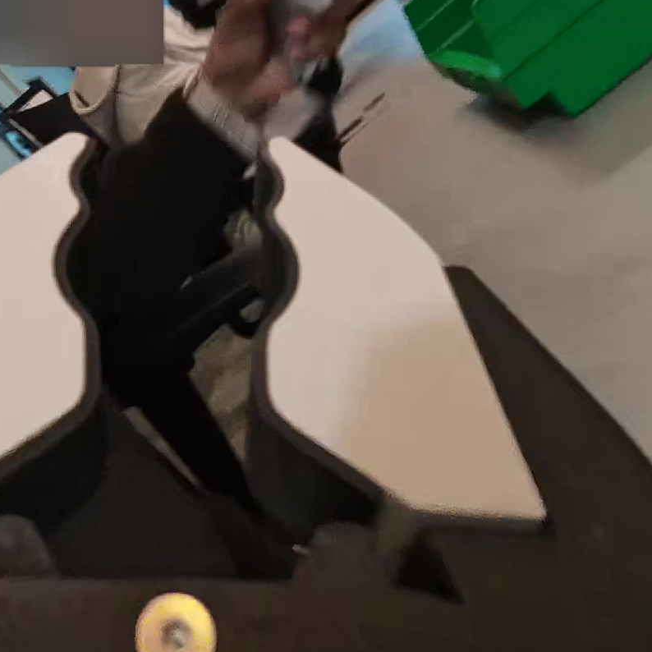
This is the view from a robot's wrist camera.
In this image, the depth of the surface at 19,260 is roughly 87mm.
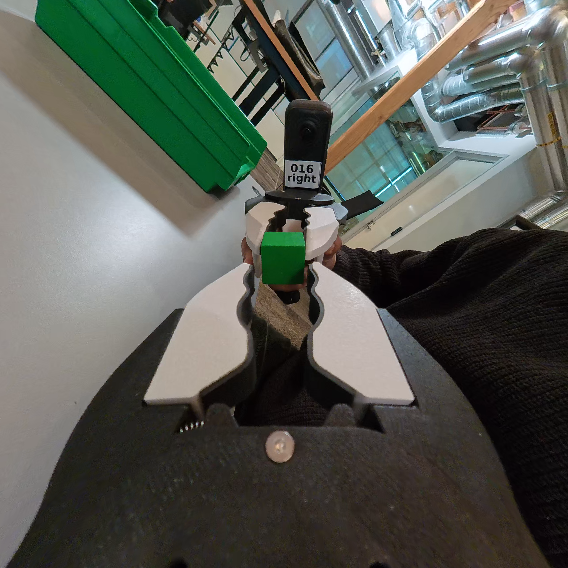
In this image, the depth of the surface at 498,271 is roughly 283mm.
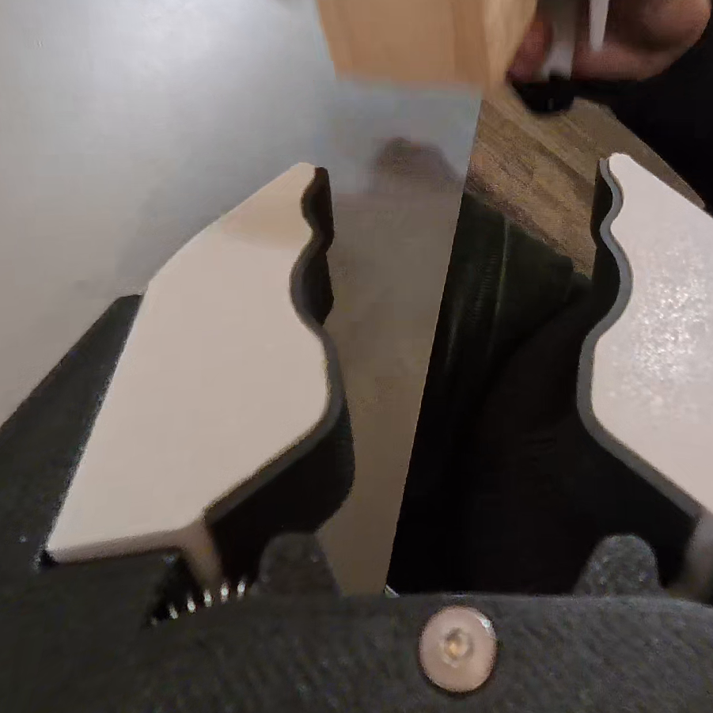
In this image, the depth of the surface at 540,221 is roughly 1615mm.
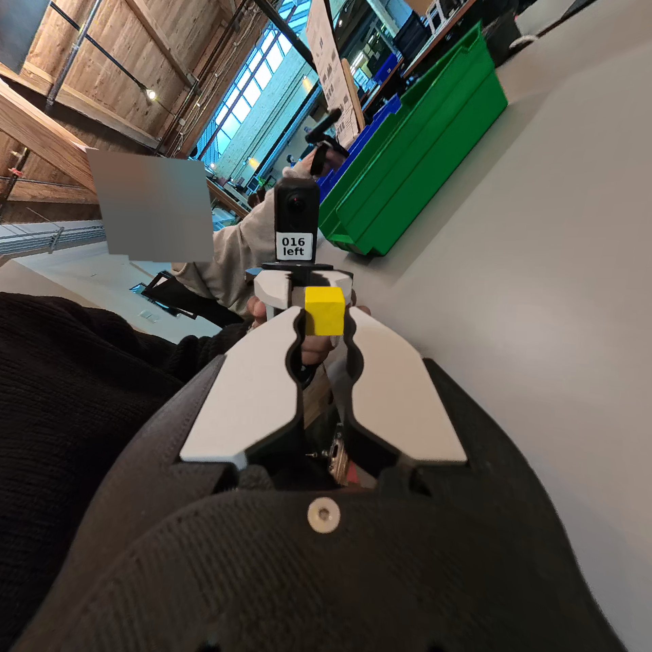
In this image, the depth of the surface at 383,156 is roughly 358mm.
